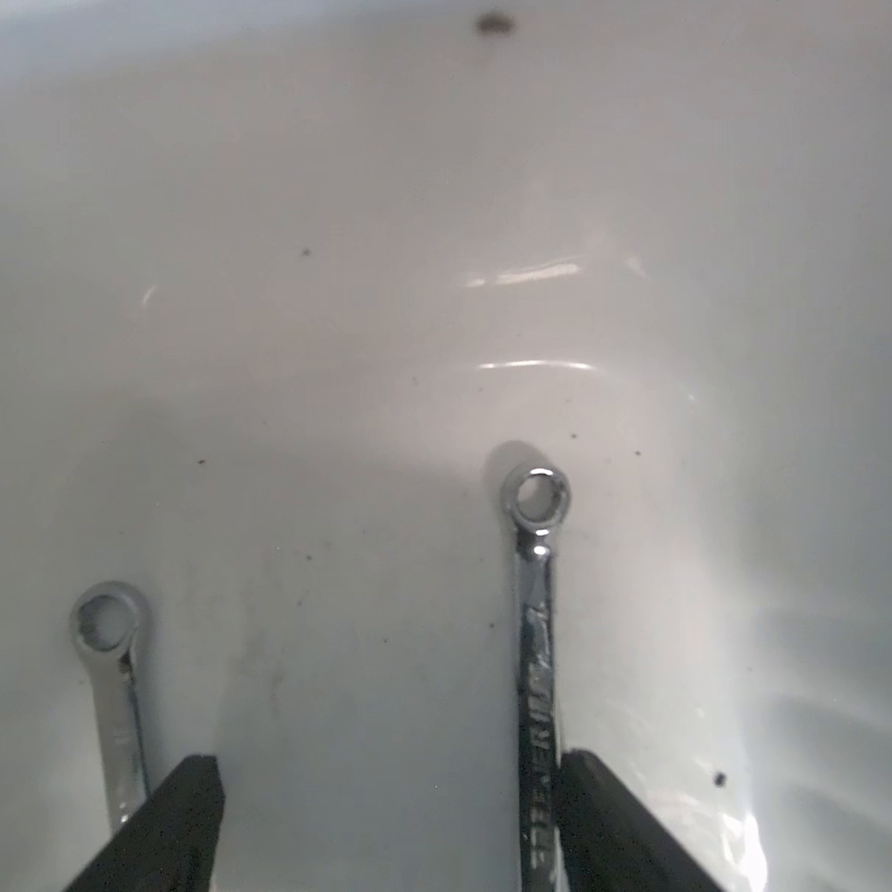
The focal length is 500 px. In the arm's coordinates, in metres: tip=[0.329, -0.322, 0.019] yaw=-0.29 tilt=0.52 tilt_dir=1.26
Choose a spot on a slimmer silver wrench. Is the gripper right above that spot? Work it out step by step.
Slimmer silver wrench: pixel (111, 611)
Going straight down, the gripper lands at: (385, 753)
Error right in the image: about -0.054 m
Error up in the image: about 0.026 m
Image right, in the arm's axes = (cos(yaw), sin(yaw)) = (cos(-0.29), sin(-0.29)) = (0.958, -0.286)
Image up, in the arm's axes = (-sin(yaw), cos(yaw)) = (0.286, 0.958)
Move = error right * image right + error up * image up = -0.054 * (0.958, -0.286) + 0.026 * (0.286, 0.958) = (-0.044, 0.040) m
New position = tip + move = (0.329, -0.322) + (-0.044, 0.040) = (0.285, -0.282) m
Distance to move = sqrt((-0.044)^2 + 0.040^2) = 0.059 m
Lined up (within 0.02 m)? 0.059 >= 0.02, so no
